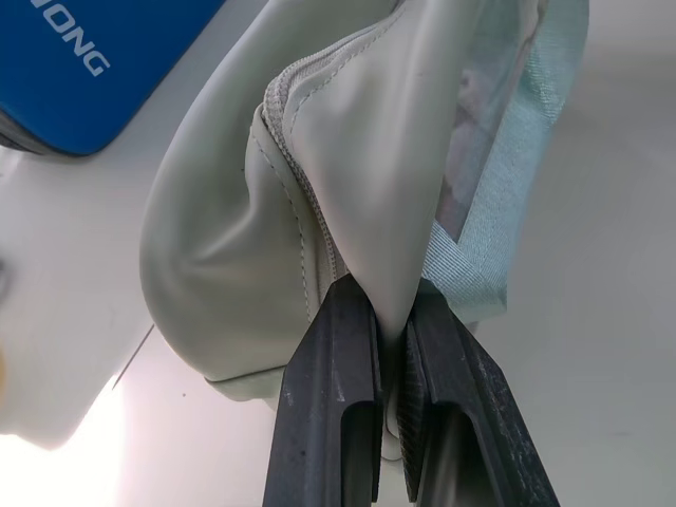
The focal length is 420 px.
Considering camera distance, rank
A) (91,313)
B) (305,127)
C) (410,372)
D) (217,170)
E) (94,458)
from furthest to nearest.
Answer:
(91,313), (94,458), (217,170), (305,127), (410,372)

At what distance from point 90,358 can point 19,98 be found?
0.181 m

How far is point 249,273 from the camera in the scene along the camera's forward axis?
0.357 feet

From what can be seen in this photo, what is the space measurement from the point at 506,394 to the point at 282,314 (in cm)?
6.7

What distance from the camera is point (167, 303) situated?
112 millimetres

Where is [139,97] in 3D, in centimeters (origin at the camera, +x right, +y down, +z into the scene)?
(-16.7, -13.4, 35.2)

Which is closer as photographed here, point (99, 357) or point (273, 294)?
point (273, 294)

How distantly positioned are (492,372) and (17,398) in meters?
0.295

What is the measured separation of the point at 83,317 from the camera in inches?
10.54

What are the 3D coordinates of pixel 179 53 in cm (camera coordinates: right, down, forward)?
(-14.4, -18.5, 37.7)

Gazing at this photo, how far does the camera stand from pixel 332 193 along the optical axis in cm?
8.0

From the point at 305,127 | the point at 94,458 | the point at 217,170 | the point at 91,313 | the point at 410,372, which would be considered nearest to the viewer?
the point at 410,372

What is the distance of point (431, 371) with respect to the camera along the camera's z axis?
6.4cm

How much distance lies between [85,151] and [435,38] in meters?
0.329

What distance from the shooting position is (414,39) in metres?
0.086

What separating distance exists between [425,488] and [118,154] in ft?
1.156

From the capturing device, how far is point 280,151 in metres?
0.094

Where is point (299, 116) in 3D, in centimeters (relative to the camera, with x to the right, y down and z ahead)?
(-0.8, -3.0, 9.0)

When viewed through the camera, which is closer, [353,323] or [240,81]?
[353,323]

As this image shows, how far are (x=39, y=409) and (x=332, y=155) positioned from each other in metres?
0.263

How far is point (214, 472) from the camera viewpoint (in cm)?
20.3

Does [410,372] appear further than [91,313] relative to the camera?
No

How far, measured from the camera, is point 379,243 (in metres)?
0.074
